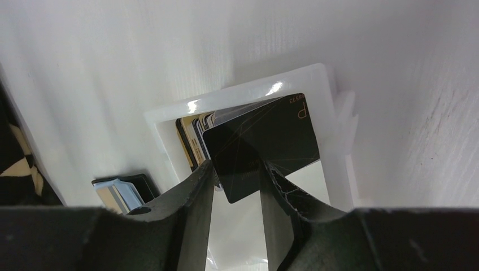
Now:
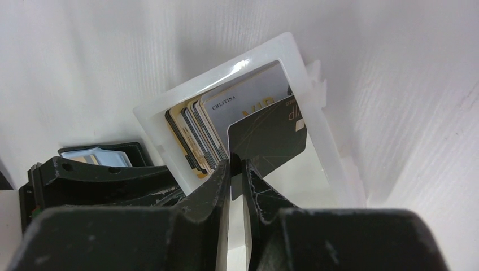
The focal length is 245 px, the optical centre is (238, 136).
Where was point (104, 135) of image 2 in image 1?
[121, 168]
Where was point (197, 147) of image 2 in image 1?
moved
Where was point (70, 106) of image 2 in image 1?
[96, 145]
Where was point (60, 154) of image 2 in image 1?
[93, 184]
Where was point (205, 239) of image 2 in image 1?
on the gripper
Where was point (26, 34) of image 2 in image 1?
[63, 91]
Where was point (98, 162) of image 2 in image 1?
[118, 192]
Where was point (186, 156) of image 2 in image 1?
moved
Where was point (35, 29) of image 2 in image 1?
[68, 86]
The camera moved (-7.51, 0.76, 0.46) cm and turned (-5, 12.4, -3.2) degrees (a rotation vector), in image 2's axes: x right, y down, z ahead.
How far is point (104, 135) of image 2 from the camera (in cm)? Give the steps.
In image 1: (121, 168)
Lens distortion: small
Corrected for the turn = (121, 168) rotated by (5, -12.4, 3.2) degrees = (47, 140)
Parallax in x = 47 − 104 = -57 px
Pixels from centre = 47 − 238 = -191 px
Depth = (focal length × move right − pixels from centre × move ahead) / parallax = (245 × (-7.51) − (-191) × 0.46) / (-57) = (-1839.95 − (-87.86)) / (-57) = -1752.09 / (-57) = 30.7 cm
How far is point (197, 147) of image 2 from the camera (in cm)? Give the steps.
In image 1: it moved, so can't triangulate
Estimated depth ≈ 18.2 cm
